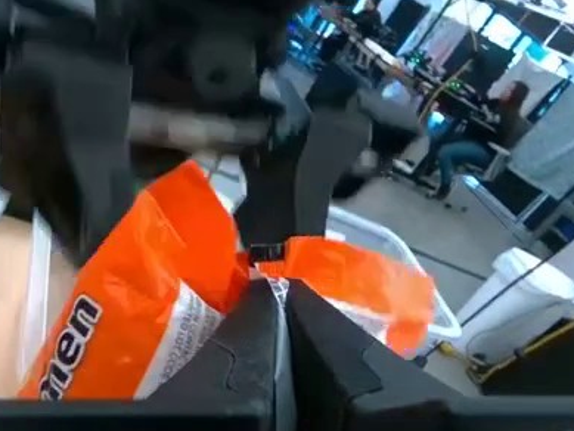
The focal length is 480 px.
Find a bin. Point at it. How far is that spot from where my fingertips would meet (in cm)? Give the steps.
Where the fingertips would meet: pixel (281, 296), depth ≈ 10.9 cm
Bin: pixel (545, 298), depth ≈ 230.6 cm
Forward = object depth − fingertip depth = 230.6 − 10.9 = 219.7 cm
Right of the fingertips ≈ 149.8 cm
Down from the fingertips ≈ 38.7 cm
Straight-line distance = √(forward² + right² + down²) = √(219.7² + 149.8² + 38.7²) = 268.7 cm
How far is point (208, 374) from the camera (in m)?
0.06
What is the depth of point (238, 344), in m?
0.07
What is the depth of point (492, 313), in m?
2.46
